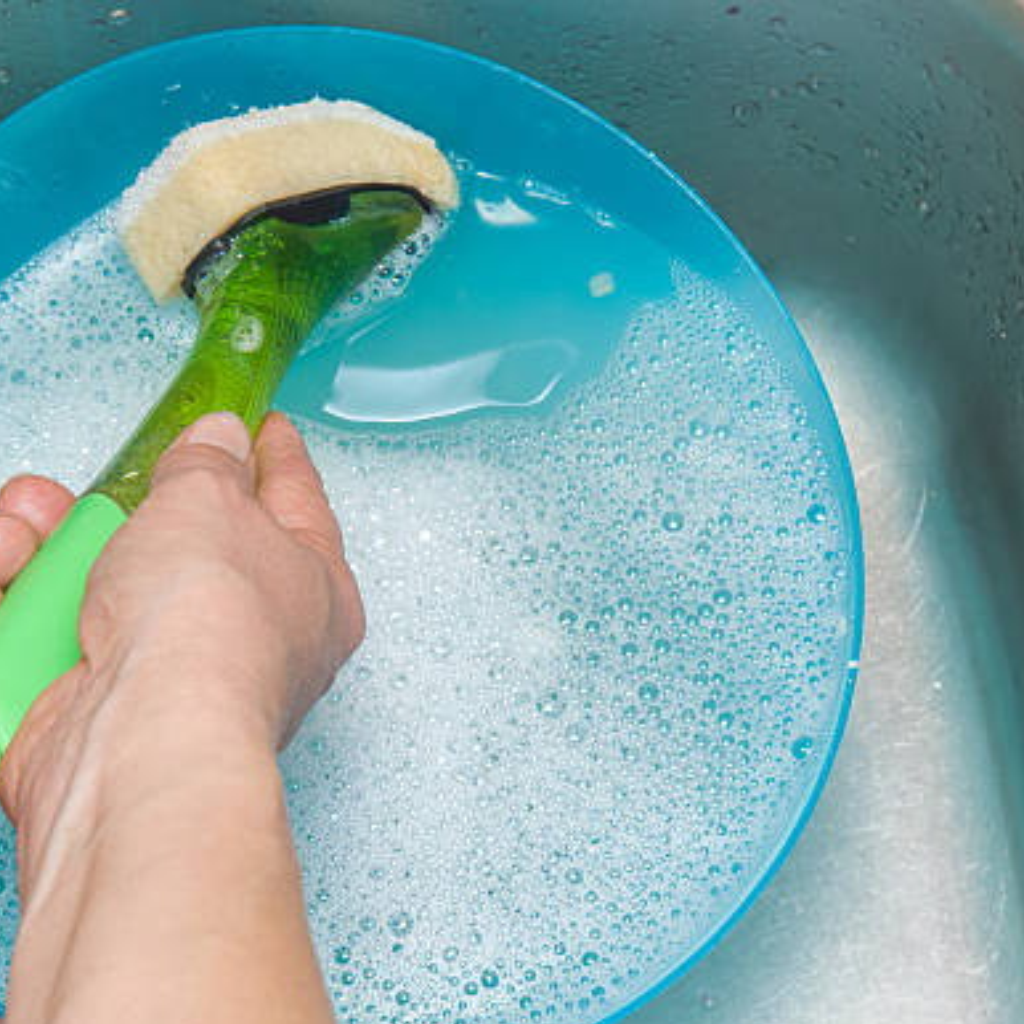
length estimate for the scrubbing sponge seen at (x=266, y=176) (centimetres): 8.9
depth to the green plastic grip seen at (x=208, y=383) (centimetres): 54.1
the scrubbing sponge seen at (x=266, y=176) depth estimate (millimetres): 546
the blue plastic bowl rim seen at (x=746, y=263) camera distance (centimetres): 55.1
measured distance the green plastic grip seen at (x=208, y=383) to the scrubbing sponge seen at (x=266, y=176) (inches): 2.4
